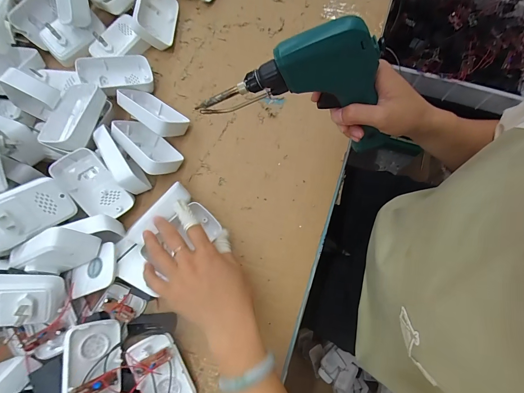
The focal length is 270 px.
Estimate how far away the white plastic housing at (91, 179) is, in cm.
37.9
